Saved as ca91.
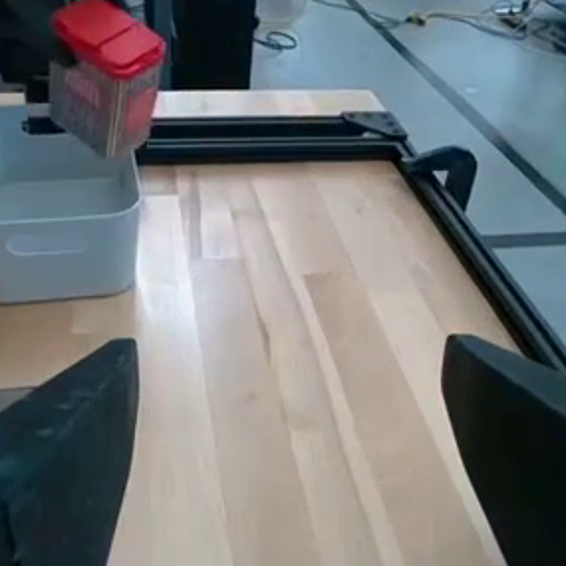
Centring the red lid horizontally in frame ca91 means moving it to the right.
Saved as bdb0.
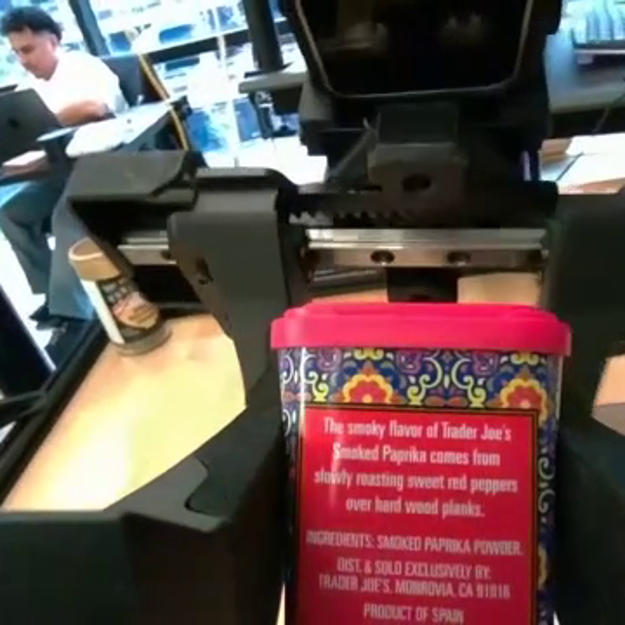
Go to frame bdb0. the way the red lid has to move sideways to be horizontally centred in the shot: left.
